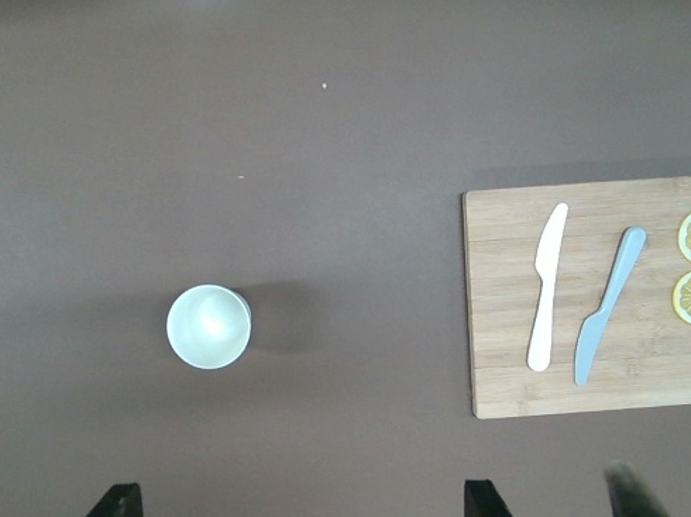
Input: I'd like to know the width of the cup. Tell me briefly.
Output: To fit around the cup, the fingers should spread 8.3 cm.
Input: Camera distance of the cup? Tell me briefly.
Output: Seen from the camera, the cup lies at a depth of 55.8 cm.
